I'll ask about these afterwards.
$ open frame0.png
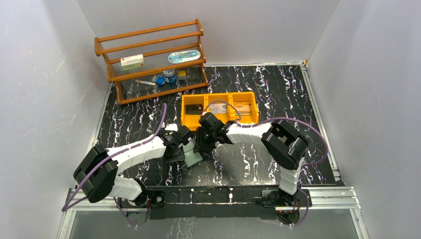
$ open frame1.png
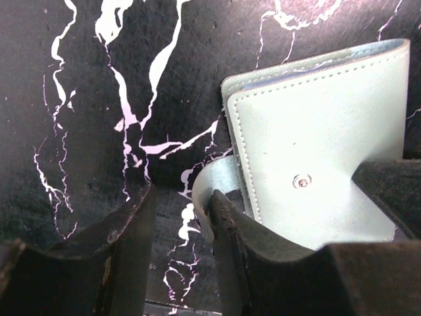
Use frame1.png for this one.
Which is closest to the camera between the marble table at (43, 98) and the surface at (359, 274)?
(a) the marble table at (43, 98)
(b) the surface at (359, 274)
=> b
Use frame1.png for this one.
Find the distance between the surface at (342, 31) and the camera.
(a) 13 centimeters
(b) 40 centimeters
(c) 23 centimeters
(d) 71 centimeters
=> a
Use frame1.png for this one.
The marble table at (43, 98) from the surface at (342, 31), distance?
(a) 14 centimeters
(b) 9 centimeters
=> a
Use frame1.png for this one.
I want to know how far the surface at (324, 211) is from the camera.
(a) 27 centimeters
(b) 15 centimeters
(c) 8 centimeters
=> b
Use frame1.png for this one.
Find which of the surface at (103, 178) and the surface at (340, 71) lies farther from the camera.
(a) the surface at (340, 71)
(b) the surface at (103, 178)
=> b
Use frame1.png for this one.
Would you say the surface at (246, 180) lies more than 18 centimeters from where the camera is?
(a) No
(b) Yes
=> a
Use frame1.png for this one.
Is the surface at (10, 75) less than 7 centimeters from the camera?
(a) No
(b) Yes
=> a
